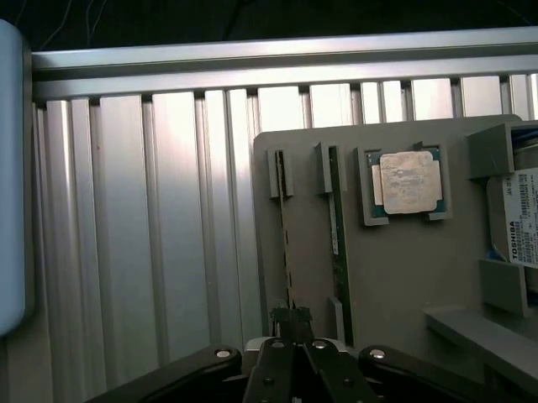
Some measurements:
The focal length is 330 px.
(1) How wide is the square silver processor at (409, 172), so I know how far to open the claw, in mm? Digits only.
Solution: 43
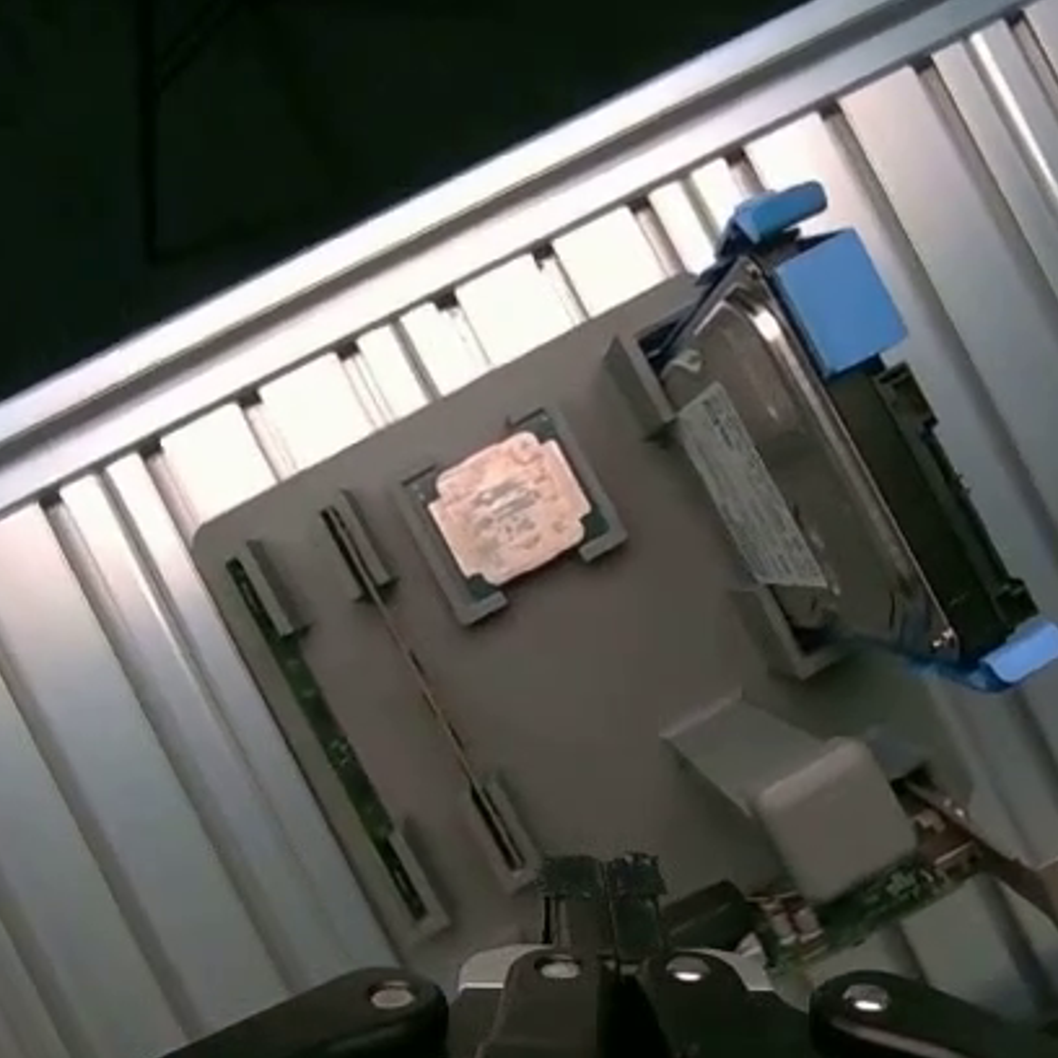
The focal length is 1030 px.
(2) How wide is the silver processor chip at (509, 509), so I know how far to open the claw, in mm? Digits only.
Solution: 49
